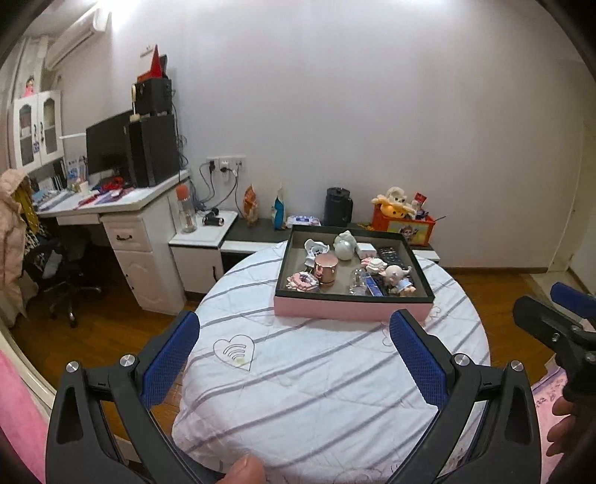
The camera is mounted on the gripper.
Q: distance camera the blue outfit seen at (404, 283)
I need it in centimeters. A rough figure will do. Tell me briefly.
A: Roughly 40 centimetres from the viewpoint.
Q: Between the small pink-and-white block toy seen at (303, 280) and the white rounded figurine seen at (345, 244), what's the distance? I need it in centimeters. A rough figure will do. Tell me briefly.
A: Close to 14 centimetres.
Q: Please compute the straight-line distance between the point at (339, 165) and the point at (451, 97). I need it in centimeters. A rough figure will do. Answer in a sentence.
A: I'd say 89 centimetres.
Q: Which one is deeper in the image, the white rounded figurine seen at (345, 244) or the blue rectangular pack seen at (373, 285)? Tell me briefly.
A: Looks like the white rounded figurine.
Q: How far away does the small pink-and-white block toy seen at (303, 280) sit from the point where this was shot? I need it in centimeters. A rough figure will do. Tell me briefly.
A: Estimated at 43 centimetres.
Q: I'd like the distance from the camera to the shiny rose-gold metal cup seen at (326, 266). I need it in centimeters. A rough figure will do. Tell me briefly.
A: Somewhere near 42 centimetres.
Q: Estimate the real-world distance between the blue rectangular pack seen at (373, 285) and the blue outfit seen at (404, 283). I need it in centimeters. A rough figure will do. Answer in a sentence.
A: They're about 6 centimetres apart.
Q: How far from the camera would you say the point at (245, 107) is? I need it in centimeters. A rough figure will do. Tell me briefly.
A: Close to 110 centimetres.
